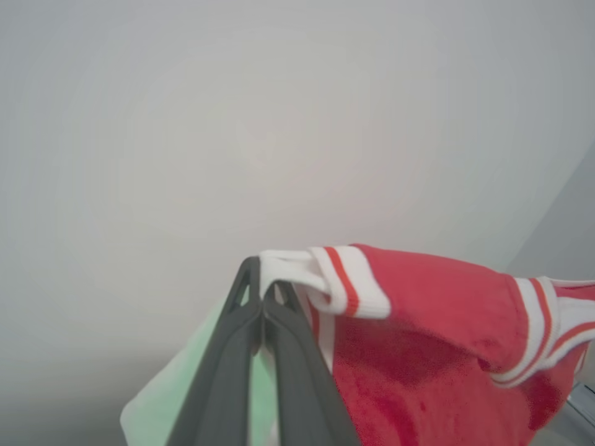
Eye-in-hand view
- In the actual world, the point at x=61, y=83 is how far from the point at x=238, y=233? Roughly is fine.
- Roughly 22 cm in a straight line.
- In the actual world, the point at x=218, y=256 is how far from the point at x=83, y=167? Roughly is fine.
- Roughly 17 cm in a straight line.
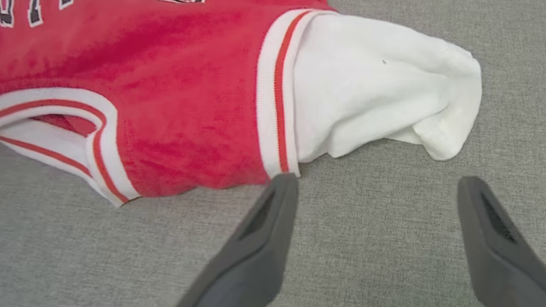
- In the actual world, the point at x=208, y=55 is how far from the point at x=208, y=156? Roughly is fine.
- Roughly 5 cm in a straight line.
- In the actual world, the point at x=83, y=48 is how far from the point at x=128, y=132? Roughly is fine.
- Roughly 6 cm in a straight line.
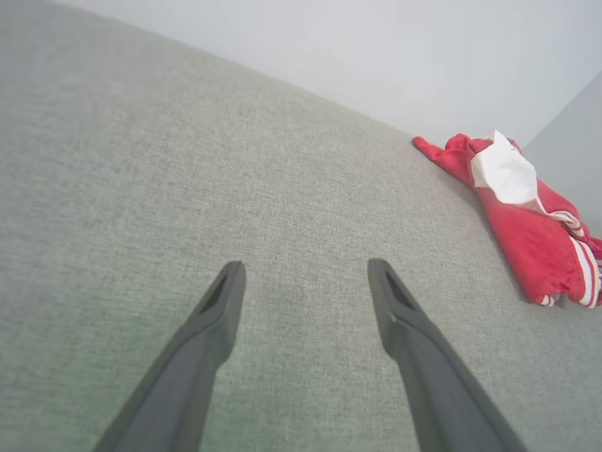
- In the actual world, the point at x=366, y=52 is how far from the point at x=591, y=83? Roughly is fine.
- Roughly 47 cm in a straight line.
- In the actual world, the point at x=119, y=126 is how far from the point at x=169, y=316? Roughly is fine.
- Roughly 14 cm in a straight line.
